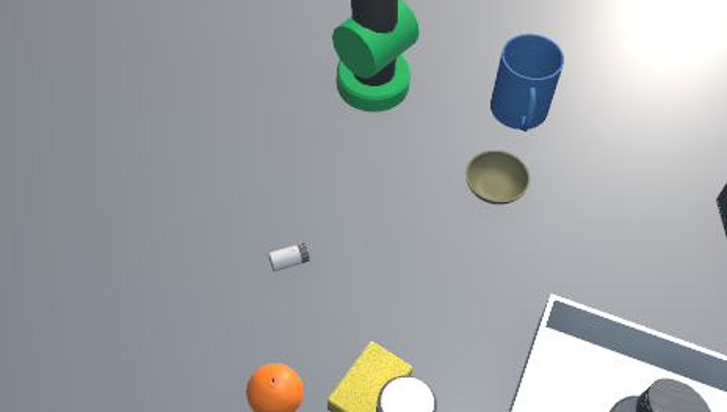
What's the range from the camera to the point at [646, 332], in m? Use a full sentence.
From where the picture was taken, the point at [646, 332] is about 1.10 m away.
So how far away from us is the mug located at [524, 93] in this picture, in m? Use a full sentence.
From the look of it, the mug located at [524, 93] is 1.30 m from the camera.
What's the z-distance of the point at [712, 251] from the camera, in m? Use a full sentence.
The distance between the lens and the point at [712, 251] is 1.25 m.
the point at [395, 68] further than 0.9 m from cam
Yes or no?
yes
